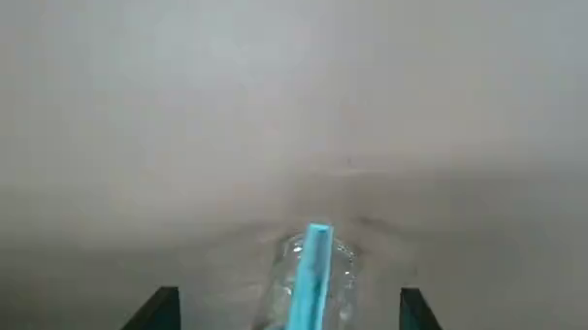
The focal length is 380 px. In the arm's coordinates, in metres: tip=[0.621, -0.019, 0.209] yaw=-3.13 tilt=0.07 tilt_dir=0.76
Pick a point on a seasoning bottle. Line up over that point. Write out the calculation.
Seasoning bottle: pixel (303, 321)
Spot straight below the gripper: (318, 186)
Gap right in the image ~ -0.002 m
Gap up in the image ~ -0.047 m
Image right, in the arm's axes = (cos(yaw), sin(yaw)) = (cos(-3.13), sin(-3.13)) = (-1.000, -0.012)
Image up, in the arm's axes = (-sin(yaw), cos(yaw)) = (0.012, -1.000)
Move = gap right * image right + gap up * image up = -0.002 * (-1.000, -0.012) + (-0.047) * (0.012, -1.000) = (0.001, 0.047) m
Target = tip + move = (0.621, -0.019) + (0.001, 0.047) = (0.622, 0.028) m
Distance to move = sqrt(0.001**2 + 0.047**2) = 0.047 m
Already lined up (within 0.02 m)? 0.047 >= 0.02, so no
